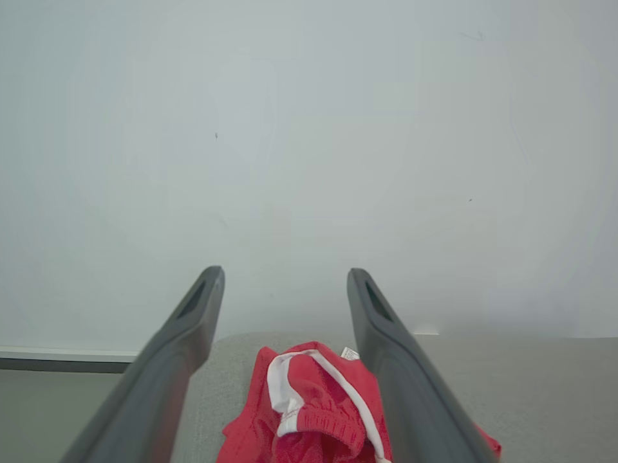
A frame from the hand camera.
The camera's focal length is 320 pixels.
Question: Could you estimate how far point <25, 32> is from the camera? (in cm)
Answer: 45.0 centimetres

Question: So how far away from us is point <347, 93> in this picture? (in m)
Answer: 0.556 metres

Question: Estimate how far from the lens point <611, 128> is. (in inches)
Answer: 24.9 inches

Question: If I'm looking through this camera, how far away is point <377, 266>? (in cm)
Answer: 70.7 centimetres

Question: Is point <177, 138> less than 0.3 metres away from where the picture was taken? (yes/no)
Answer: no

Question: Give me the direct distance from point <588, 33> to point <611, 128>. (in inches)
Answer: 7.7 inches

